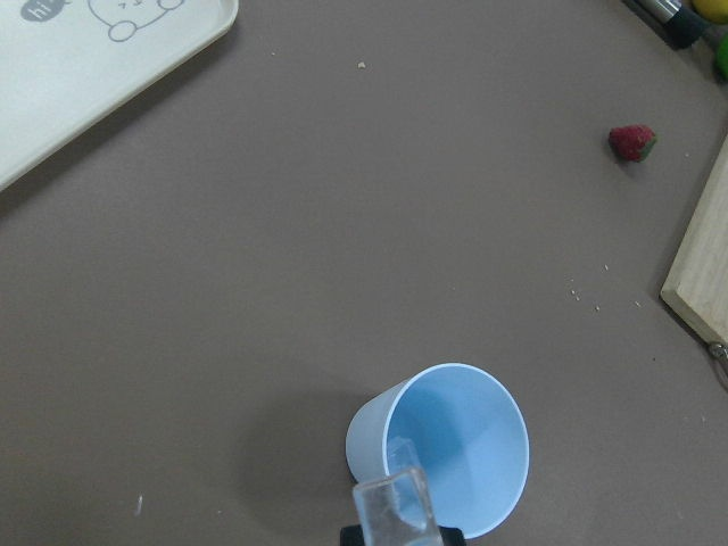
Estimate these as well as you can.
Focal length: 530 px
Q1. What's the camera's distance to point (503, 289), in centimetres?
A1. 38.1

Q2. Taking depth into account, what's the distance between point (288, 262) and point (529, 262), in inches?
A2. 7.3

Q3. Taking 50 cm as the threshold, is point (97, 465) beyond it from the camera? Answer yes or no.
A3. no

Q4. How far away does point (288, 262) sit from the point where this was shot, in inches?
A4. 12.9

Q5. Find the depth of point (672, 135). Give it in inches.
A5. 19.9

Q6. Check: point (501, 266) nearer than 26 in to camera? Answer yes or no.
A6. yes

